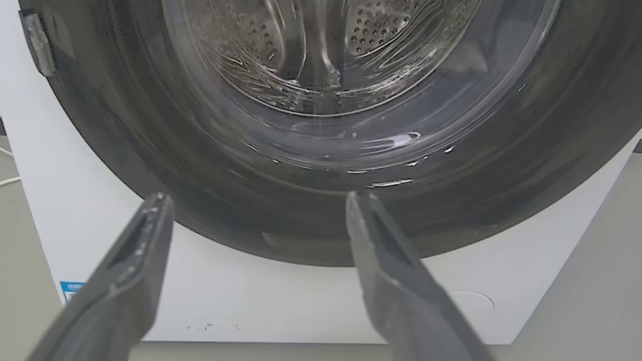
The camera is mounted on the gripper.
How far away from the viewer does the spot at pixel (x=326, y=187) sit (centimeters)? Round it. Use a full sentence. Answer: The estimated depth of the spot at pixel (x=326, y=187) from the camera is 44 cm.
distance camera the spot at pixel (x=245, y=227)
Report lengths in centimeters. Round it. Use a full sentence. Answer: Looking through the camera, the spot at pixel (x=245, y=227) is about 43 cm away.
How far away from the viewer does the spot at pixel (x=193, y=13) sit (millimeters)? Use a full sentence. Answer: Relative to the camera, the spot at pixel (x=193, y=13) sits at a depth of 369 mm.
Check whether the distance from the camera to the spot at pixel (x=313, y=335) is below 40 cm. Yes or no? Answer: no
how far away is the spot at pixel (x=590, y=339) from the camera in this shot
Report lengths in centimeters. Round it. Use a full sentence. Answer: From where the picture was taken, the spot at pixel (x=590, y=339) is about 72 cm away.
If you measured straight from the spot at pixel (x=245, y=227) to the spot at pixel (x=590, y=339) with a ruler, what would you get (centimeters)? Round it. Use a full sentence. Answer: The distance from the spot at pixel (x=245, y=227) to the spot at pixel (x=590, y=339) is 61 cm.
